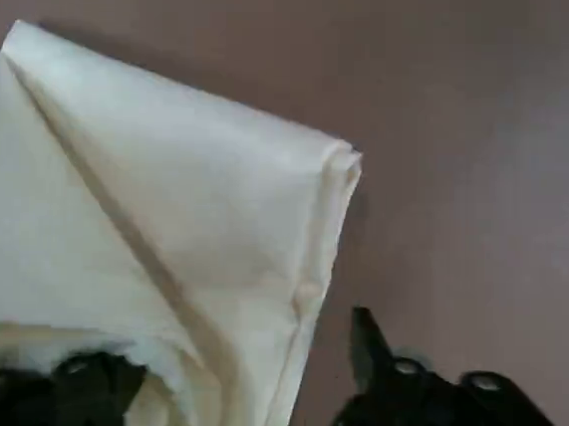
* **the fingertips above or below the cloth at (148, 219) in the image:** Below.
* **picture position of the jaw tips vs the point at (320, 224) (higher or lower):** Lower.
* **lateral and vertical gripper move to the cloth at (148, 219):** 4.0 centimeters to the left and 4.1 centimeters up.
